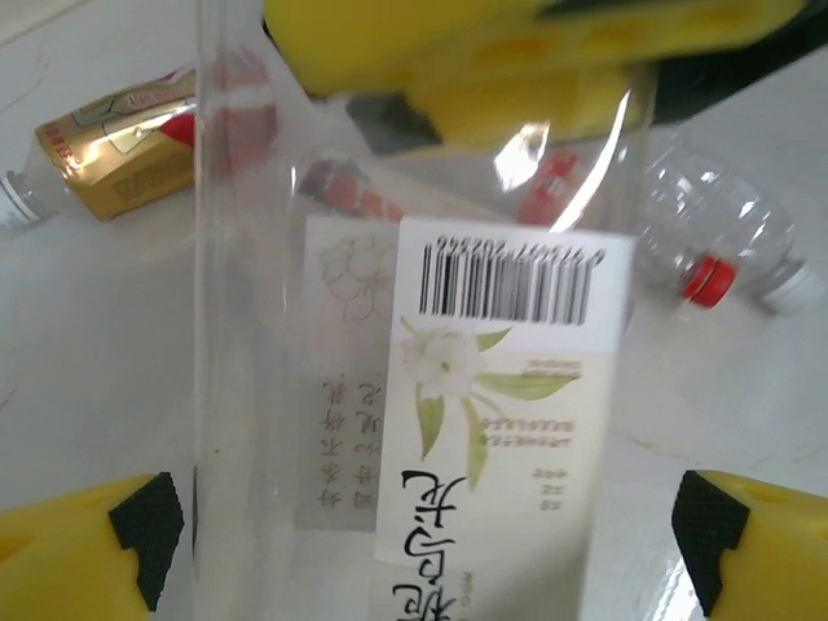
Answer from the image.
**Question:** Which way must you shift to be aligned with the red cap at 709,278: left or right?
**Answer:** right

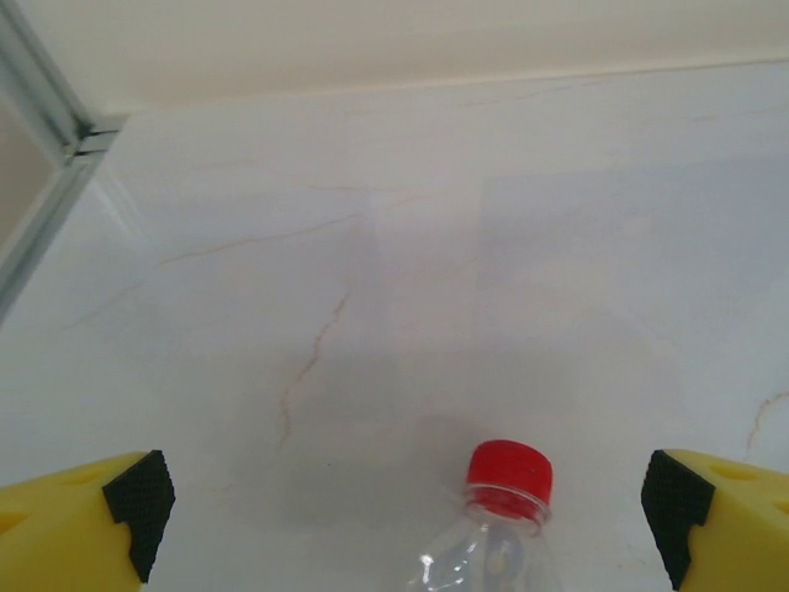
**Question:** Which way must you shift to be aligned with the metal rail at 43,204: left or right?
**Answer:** left

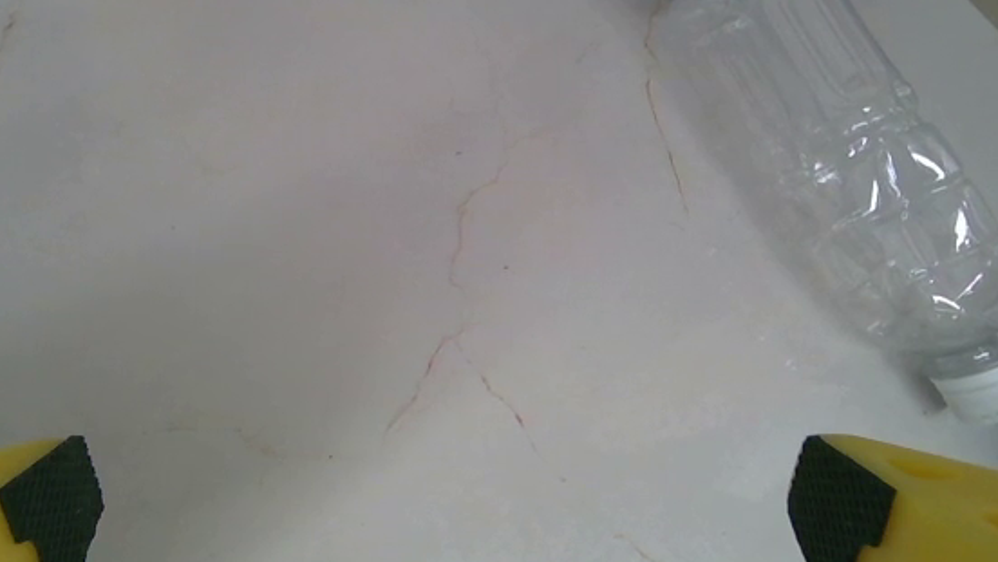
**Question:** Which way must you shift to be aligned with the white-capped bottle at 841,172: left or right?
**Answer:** right

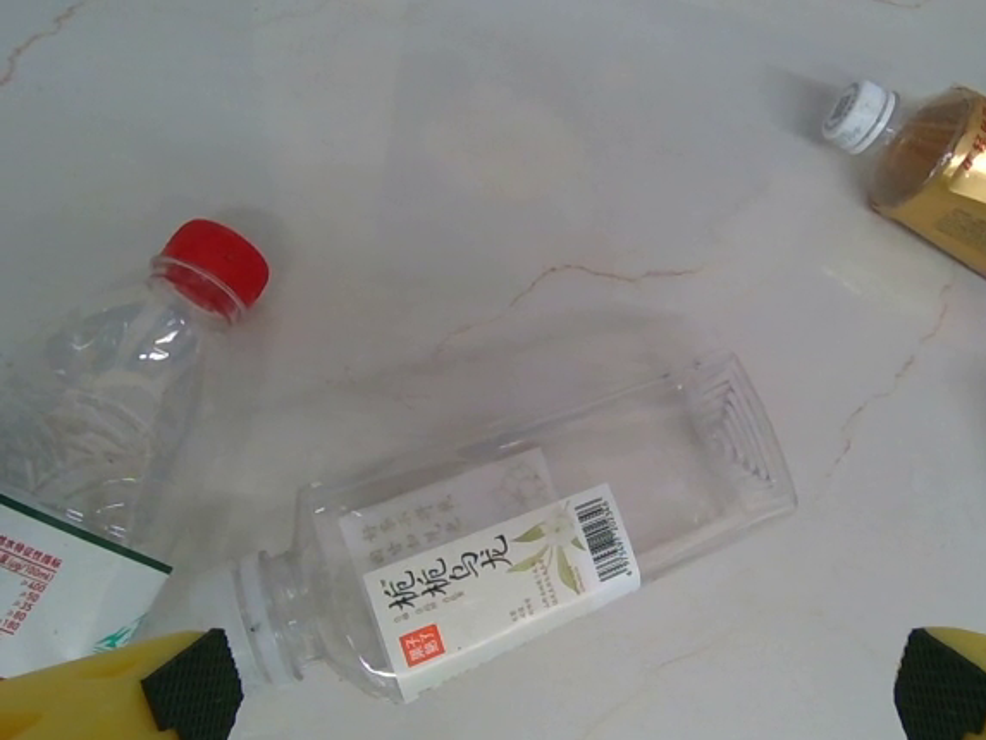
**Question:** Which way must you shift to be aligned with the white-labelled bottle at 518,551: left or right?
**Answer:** left

